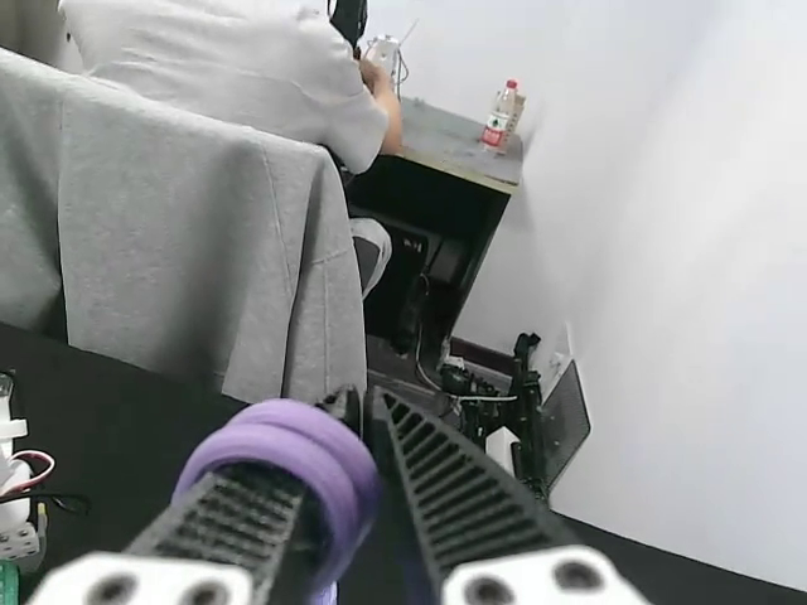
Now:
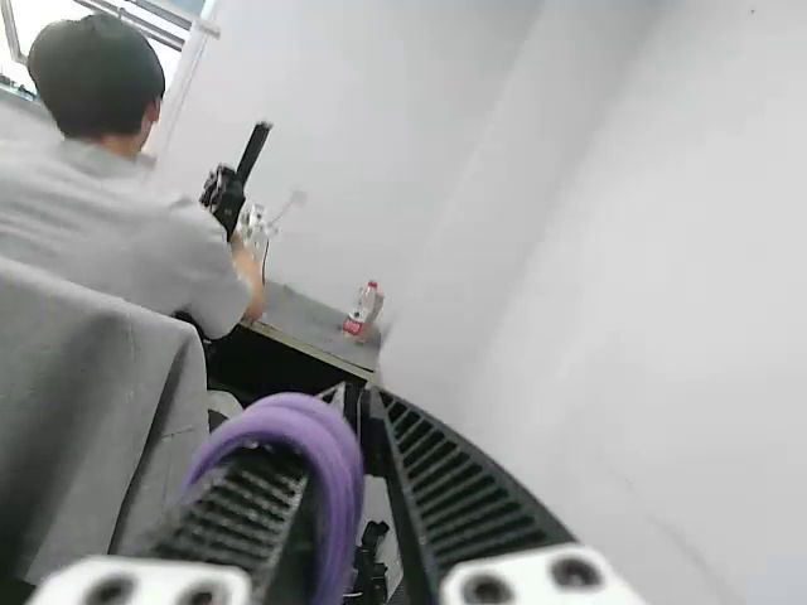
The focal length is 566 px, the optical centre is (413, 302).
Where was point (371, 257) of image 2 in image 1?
[508, 53]
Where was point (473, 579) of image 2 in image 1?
on the gripper
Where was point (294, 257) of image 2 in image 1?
[424, 65]
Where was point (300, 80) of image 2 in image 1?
out of view
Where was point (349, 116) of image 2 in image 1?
out of view
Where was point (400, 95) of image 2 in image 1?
out of view
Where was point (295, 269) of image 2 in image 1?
[426, 78]
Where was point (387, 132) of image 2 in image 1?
out of view
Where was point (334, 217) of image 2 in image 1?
[463, 9]
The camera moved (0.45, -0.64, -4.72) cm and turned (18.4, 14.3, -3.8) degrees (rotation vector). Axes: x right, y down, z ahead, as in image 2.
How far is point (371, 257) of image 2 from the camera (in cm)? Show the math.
Match in image 1: (508, 53)
Lens distortion: small
Without the rotation = (508, 53) rotated by (-18.4, -14.3, 3.8) degrees = (372, 253)
Disparity in y = 253 − 257 = -4 px, too small to triangulate
Depth by eye ≈ 194.0 cm
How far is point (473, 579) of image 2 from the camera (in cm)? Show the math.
Match in image 1: it moves with the camera, so can't triangulate
Depth by eye ≈ 7.3 cm
